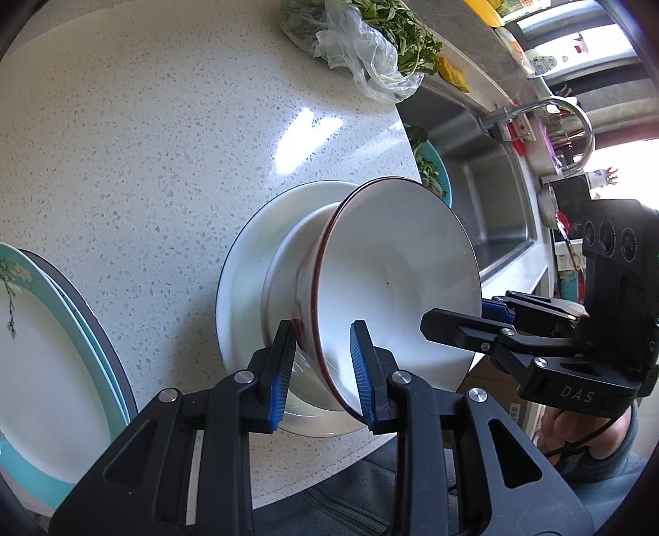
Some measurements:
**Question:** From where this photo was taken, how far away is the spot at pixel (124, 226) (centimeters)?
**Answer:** approximately 14.8 cm

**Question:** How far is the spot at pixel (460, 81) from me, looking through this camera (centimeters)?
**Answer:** approximately 48.9 cm

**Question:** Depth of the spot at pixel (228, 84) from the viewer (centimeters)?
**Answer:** approximately 19.4 cm

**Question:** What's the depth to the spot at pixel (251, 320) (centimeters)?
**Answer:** approximately 11.7 cm

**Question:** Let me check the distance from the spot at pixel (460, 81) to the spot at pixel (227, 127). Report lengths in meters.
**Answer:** approximately 0.675 m

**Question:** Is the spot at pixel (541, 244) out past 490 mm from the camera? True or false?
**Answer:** true

